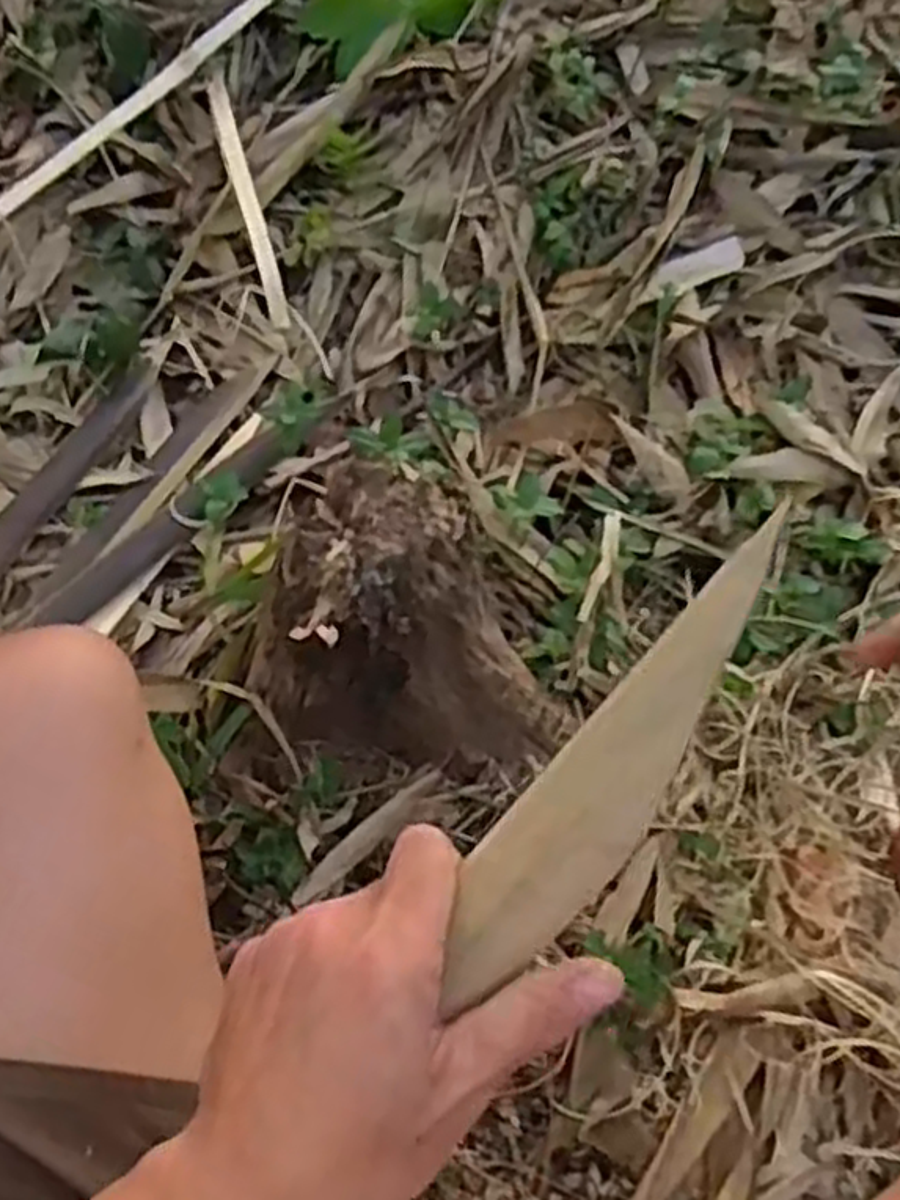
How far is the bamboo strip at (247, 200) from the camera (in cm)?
112.0
